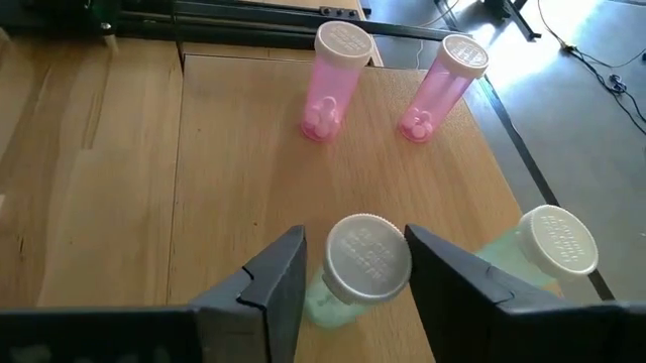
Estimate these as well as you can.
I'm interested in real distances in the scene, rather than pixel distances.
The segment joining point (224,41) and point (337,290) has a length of forty-three centimetres.
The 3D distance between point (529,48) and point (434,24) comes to seventy-four centimetres.
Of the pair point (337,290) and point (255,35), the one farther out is point (255,35).
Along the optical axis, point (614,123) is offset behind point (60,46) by one hundred seventy centimetres.
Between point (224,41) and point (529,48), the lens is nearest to point (224,41).
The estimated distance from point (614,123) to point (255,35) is two hundred fifty-two centimetres.
